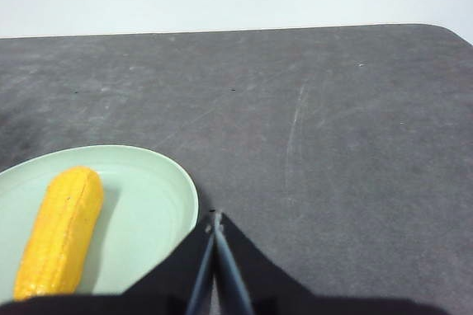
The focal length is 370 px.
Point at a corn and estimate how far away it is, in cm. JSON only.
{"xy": [60, 231], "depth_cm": 24.9}
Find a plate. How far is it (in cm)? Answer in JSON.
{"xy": [152, 194], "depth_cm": 32.7}
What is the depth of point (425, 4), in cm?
69.1
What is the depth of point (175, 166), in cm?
32.5
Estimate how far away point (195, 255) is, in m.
0.097
